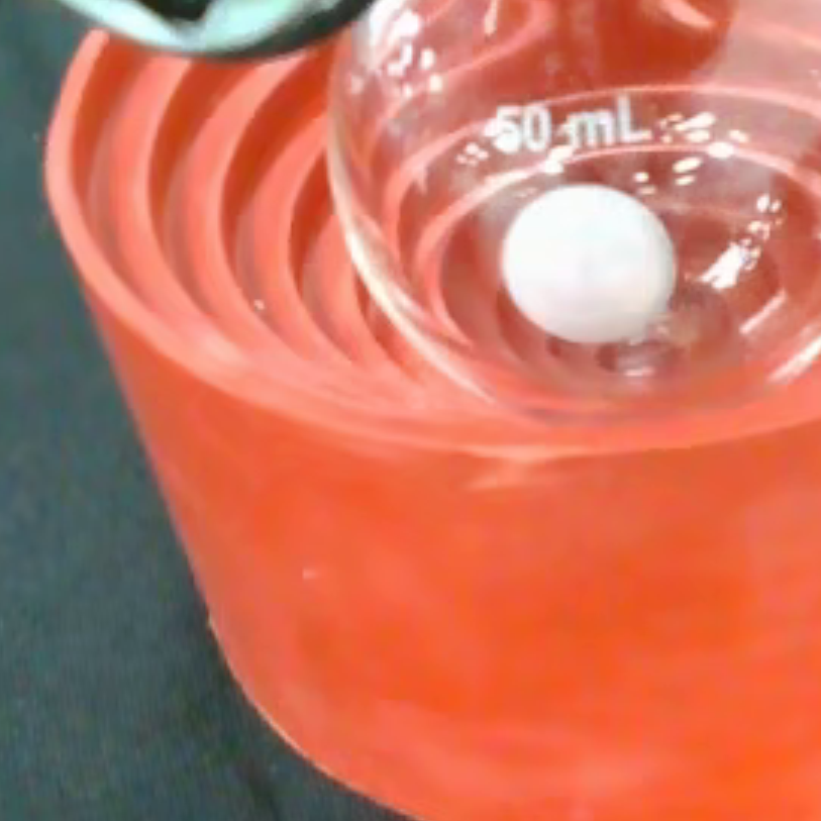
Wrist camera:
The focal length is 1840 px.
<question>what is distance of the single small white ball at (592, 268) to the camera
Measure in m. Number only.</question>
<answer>0.141</answer>
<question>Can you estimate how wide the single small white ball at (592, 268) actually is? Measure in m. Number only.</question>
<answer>0.013</answer>
